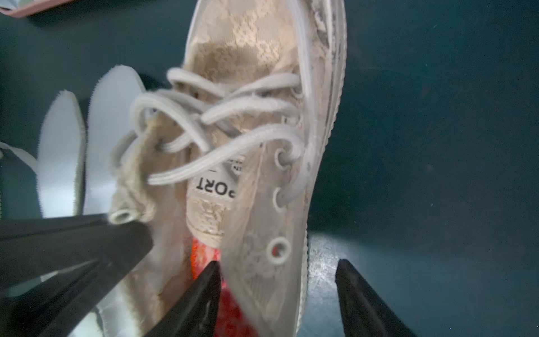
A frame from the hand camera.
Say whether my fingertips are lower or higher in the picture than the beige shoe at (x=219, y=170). lower
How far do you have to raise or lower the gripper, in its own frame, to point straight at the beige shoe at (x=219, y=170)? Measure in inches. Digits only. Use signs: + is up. 1.9
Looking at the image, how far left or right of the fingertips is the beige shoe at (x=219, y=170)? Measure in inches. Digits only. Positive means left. 1.0
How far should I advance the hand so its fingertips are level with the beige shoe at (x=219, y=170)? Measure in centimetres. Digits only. 1.3
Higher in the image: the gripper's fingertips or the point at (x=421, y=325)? the gripper's fingertips
